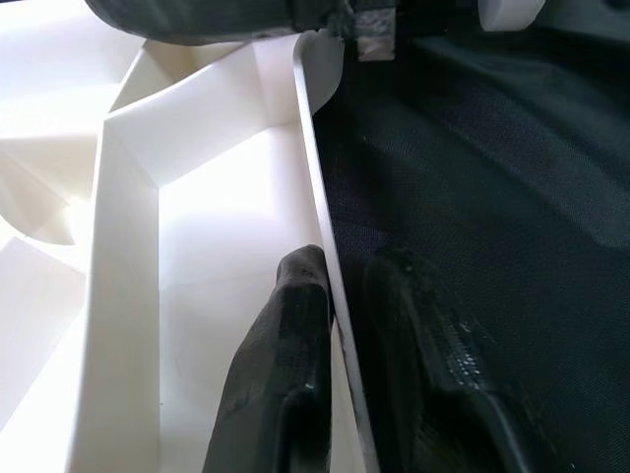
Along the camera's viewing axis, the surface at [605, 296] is 11.2 centimetres out.
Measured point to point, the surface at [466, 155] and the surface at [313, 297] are 9.1 centimetres apart.
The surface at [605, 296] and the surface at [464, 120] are 7.0 centimetres apart.
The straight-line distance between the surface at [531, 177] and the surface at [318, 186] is 8.0 centimetres.
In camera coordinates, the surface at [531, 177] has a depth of 13.1 centimetres.
